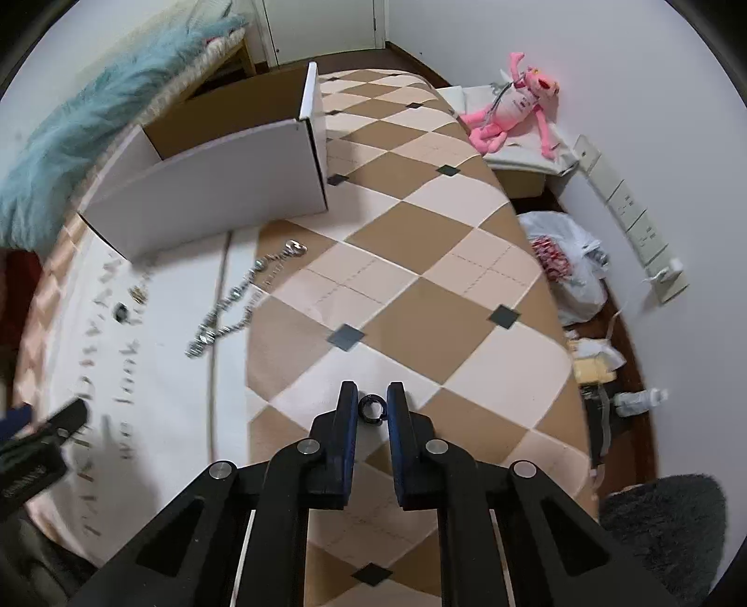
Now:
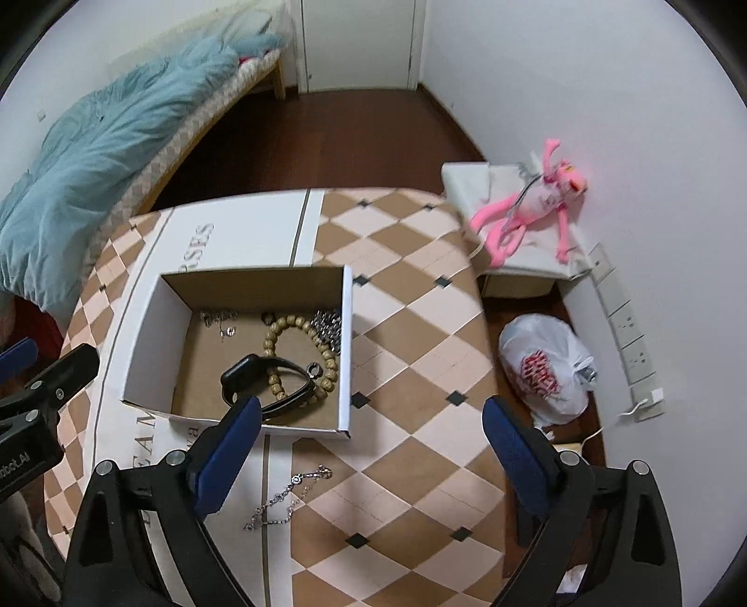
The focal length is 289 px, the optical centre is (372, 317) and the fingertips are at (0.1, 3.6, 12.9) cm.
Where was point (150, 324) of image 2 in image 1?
[123, 160]
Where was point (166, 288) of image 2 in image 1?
[143, 138]
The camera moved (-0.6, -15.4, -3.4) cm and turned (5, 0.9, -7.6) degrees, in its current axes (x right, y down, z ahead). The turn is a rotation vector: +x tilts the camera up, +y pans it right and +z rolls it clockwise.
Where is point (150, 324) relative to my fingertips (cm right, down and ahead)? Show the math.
In image 1: (123, 160)
Lens distortion: too large to triangulate
Estimated depth ≈ 19.2 cm
Right of the camera ≈ -18.9 cm
Down from the camera ≈ 0.6 cm
Offset = (right, down, depth) − fingertips = (-18.9, 0.6, 19.2) − (0.1, 3.6, 12.9) = (-19.0, -3.0, 6.3) cm
Would the fingertips close on that exact spot? no
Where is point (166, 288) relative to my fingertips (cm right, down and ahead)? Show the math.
In image 1: (143, 138)
Lens distortion: too large to triangulate
Estimated depth ≈ 21.3 cm
Right of the camera ≈ -18.8 cm
Down from the camera ≈ -2.7 cm
Offset = (right, down, depth) − fingertips = (-18.8, -2.7, 21.3) − (0.1, 3.6, 12.9) = (-18.9, -6.3, 8.4) cm
Would the fingertips close on that exact spot? no
